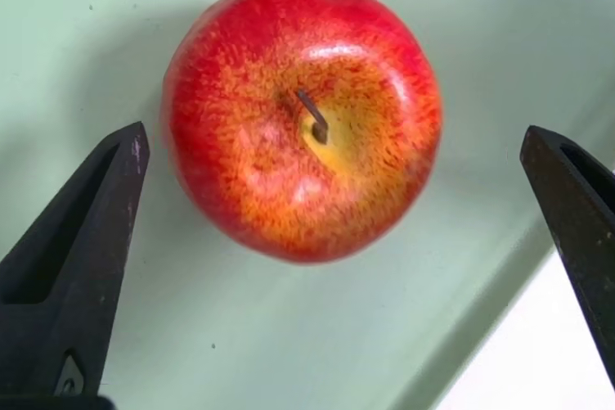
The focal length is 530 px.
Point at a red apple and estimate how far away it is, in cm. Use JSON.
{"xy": [300, 103], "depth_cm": 12.5}
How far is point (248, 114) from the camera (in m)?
0.12
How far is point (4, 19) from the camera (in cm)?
16.9
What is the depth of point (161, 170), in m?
0.19
